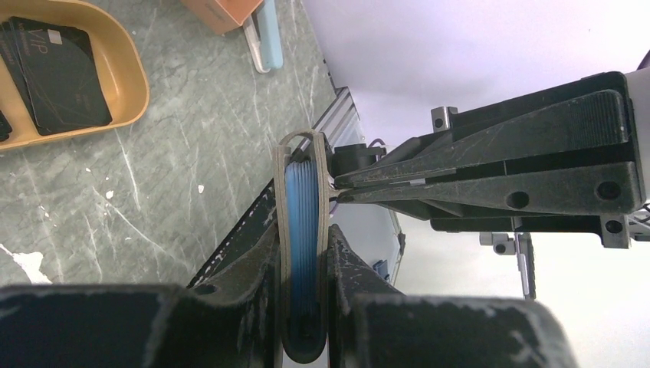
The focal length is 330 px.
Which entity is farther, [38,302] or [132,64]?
[132,64]

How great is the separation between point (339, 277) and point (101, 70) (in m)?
0.337

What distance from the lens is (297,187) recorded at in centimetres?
10.8

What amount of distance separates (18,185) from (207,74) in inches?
9.45

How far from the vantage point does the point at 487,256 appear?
1023 millimetres

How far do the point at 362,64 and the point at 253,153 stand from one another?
1.270ft

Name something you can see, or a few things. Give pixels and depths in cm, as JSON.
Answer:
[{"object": "card holder", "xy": [303, 231], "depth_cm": 10.9}, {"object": "credit cards", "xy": [57, 73], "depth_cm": 27.6}]

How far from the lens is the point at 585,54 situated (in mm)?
590

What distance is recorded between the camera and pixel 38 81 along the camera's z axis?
26.4 centimetres

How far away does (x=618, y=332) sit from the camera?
0.956 metres

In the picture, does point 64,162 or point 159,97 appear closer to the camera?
point 64,162

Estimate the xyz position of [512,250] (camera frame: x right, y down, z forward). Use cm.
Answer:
(46.4, 15.8, 80.9)

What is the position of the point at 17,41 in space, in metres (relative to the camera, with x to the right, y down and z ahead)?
(-0.238, -0.113, 0.255)

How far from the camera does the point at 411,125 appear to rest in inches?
31.40

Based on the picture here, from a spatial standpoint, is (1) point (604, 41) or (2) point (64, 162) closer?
(2) point (64, 162)

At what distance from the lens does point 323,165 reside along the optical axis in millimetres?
111

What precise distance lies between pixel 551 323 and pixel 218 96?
461mm

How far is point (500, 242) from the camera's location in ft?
2.704
